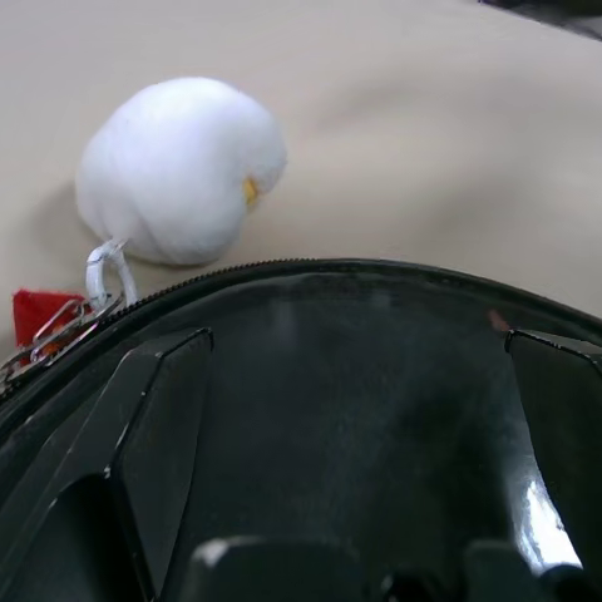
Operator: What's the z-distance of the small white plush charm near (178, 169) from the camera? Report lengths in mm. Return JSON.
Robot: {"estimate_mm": 136}
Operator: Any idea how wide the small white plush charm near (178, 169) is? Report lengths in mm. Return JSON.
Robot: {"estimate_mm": 47}
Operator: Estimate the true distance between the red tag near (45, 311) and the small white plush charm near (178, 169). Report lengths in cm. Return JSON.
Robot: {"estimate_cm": 5.1}
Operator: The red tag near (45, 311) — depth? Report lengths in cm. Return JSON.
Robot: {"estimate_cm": 12.0}
